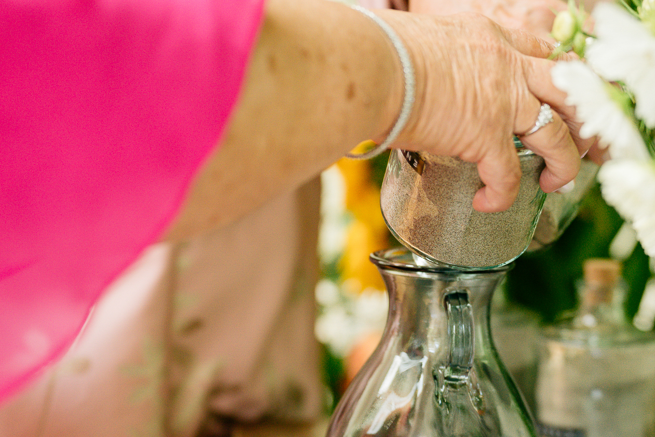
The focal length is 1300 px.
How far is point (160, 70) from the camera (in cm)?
56.6
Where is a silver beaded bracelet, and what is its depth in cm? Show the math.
Pixel: (406, 84)
Edges: (389, 148), (392, 30)
Size in the image = √((392 − 389)² + (148 − 30)²) = 118 px
Real size ≈ 5.8 cm
Distance from the camera = focal length × real size ÷ size in the image = 1300 × 5.8 ÷ 118 = 63.9 cm
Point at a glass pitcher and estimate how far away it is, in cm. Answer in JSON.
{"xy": [431, 422], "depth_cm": 72.1}
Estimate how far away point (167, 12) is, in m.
0.564
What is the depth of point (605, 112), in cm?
55.3
